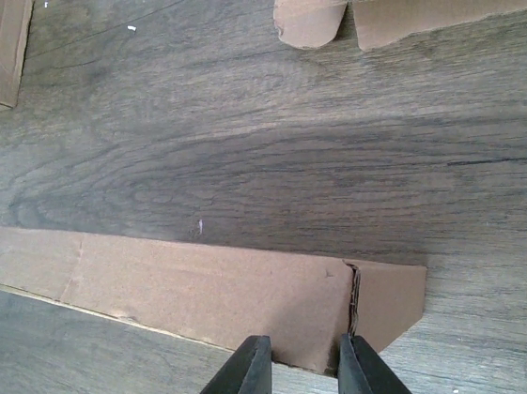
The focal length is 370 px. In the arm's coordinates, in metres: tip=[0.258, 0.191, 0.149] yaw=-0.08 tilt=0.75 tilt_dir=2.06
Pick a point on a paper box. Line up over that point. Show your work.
Paper box: at (307, 23)
Going straight down, the gripper lands at: (304, 357)
Offset right in the picture ≈ -0.058 m
Offset up in the picture ≈ 0.205 m
Picture right, in the arm's axes = (cos(yaw), sin(yaw)) = (cos(-0.08), sin(-0.08)) = (0.997, -0.080)
Picture up, in the arm's axes = (-sin(yaw), cos(yaw)) = (0.080, 0.997)
Move = offset right × picture right + offset up × picture up = -0.058 × (0.997, -0.080) + 0.205 × (0.080, 0.997) = (-0.041, 0.209) m
New position = tip + move = (0.258, 0.191) + (-0.041, 0.209) = (0.217, 0.400) m
Distance to move = √((-0.041)² + 0.209²) = 0.213 m
Lined up already (within 0.02 m)? 0.213 ≥ 0.02, so no
